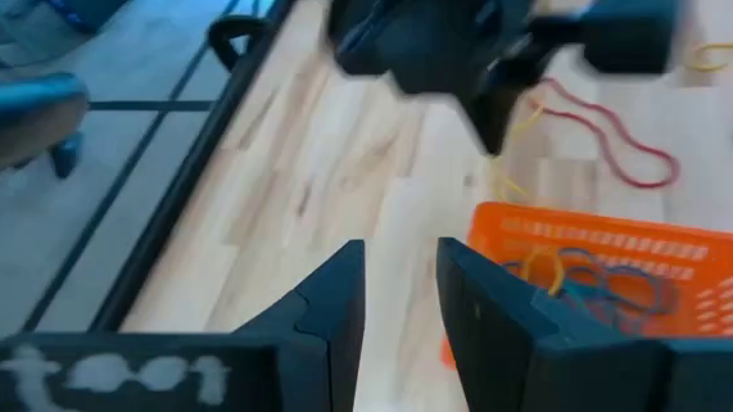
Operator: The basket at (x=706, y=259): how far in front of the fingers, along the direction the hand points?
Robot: about 12.1 centimetres
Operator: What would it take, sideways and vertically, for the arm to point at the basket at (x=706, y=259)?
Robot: right by 19.4 centimetres and down by 7.1 centimetres
